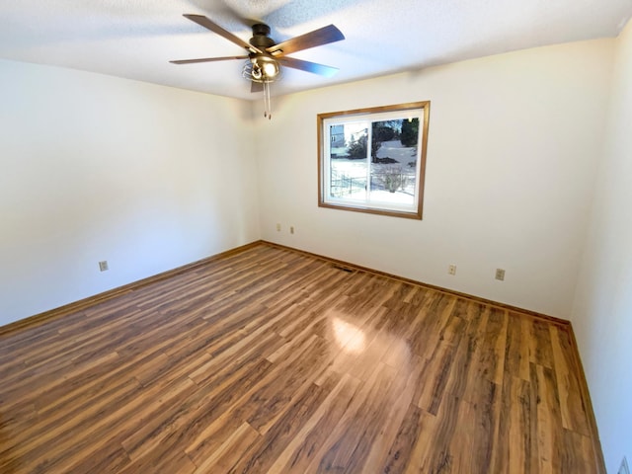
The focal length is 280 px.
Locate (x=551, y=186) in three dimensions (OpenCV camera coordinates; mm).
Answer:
(1947, -420, 2314)

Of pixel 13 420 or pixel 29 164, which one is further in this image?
pixel 29 164

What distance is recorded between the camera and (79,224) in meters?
2.83

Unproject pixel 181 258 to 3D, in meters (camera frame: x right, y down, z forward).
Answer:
(-1.81, 0.29, 3.77)

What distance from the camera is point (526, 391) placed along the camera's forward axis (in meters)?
1.77

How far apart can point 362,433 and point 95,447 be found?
142cm

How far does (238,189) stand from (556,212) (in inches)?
150

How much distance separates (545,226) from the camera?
239cm

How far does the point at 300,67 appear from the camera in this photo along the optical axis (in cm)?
205

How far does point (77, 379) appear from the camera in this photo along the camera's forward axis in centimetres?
194

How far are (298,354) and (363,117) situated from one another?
8.81ft

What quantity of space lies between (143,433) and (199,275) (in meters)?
2.23

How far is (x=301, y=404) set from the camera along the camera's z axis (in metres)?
1.71

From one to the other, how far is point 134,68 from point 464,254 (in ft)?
12.0

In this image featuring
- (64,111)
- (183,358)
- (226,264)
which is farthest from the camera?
(226,264)

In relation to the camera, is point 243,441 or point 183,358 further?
point 183,358

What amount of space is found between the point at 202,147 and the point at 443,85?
2960 millimetres

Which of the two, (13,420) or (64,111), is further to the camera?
(64,111)

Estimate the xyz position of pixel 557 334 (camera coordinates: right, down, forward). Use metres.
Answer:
(2.00, 0.81, 2.32)

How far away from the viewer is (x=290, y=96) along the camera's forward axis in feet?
12.6

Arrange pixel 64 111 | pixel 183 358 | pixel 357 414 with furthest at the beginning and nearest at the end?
pixel 64 111, pixel 183 358, pixel 357 414

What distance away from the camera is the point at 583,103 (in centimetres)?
212

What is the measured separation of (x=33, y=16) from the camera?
64.7 inches
